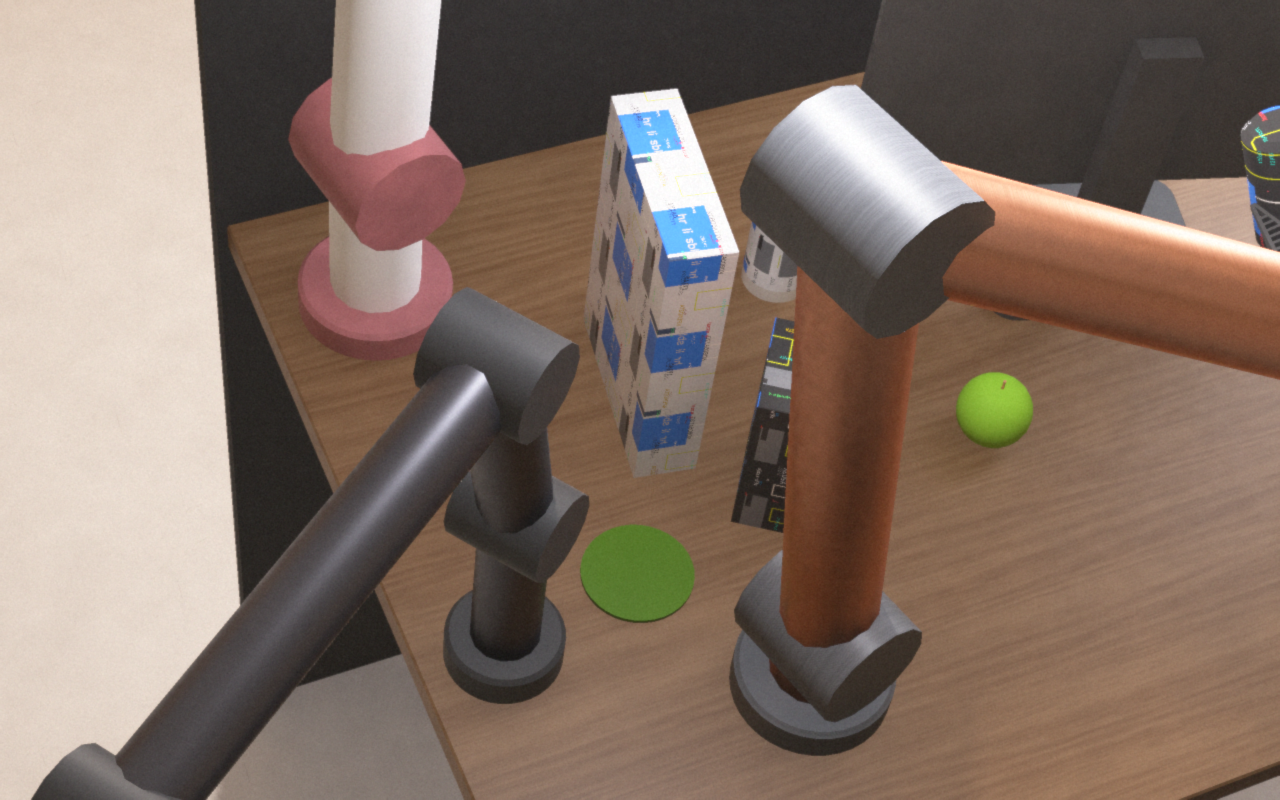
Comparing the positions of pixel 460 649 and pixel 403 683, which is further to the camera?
pixel 403 683

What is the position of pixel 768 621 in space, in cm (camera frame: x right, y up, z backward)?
(9.9, -17.0, -170.4)

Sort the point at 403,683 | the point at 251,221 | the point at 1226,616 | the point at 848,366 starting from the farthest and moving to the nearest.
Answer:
the point at 403,683 → the point at 251,221 → the point at 1226,616 → the point at 848,366

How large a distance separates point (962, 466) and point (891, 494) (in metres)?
0.453

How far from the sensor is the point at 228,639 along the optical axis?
51.43 inches

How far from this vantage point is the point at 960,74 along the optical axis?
1912mm

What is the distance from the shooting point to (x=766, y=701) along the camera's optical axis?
1747 millimetres

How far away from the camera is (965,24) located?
1.866 metres

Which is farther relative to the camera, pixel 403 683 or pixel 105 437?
pixel 105 437

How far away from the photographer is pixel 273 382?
224.7 cm

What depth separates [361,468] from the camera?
53.96 inches

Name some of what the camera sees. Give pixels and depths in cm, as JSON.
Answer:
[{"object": "box", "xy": [658, 281], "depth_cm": 173.3}, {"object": "monitor", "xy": [1080, 90], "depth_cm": 194.9}]

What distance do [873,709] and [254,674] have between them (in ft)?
2.030

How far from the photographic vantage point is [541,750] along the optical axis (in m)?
1.740

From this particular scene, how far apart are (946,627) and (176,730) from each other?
2.548 feet

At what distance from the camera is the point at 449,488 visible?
138.7cm

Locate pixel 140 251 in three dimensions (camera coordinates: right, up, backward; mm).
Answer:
(-704, 209, -3131)

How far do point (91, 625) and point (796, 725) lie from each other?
129.3 centimetres
